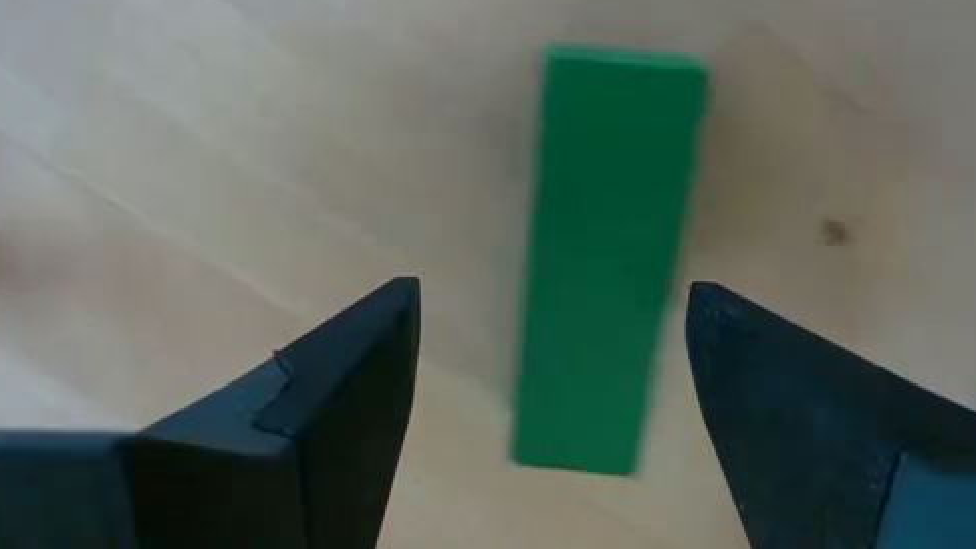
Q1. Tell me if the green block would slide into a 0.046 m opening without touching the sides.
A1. yes

